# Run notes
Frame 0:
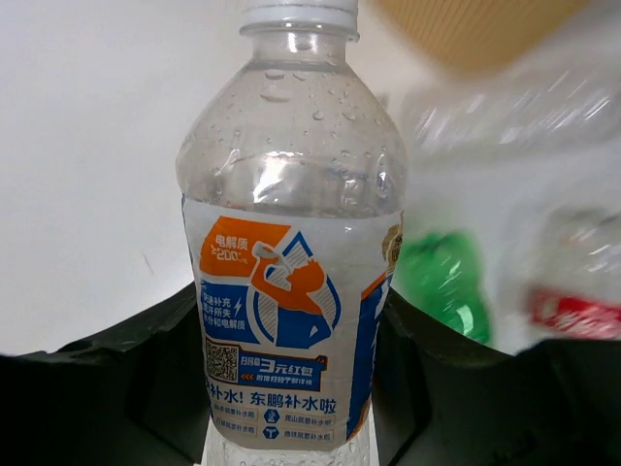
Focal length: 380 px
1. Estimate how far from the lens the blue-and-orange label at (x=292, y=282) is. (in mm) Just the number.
84
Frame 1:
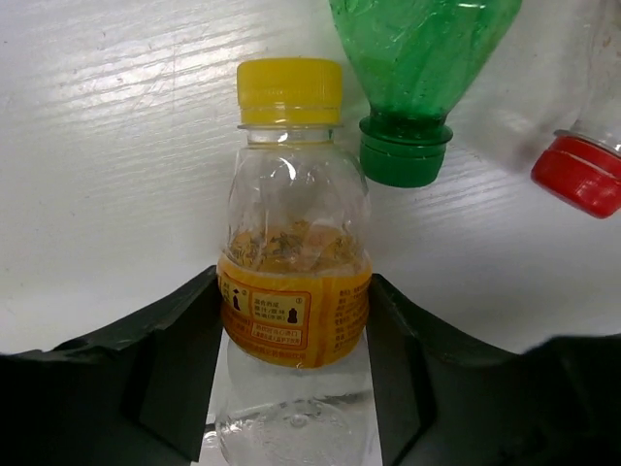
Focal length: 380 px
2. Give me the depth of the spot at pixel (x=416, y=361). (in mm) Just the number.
75
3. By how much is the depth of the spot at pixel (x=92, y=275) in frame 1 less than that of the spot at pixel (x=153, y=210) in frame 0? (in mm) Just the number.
153
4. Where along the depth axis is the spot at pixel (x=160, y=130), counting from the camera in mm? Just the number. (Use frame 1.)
146
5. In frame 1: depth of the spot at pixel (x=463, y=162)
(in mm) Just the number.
156
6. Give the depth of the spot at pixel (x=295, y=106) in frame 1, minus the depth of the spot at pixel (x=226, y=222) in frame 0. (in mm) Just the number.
30
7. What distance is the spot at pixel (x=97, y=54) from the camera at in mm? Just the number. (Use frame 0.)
320
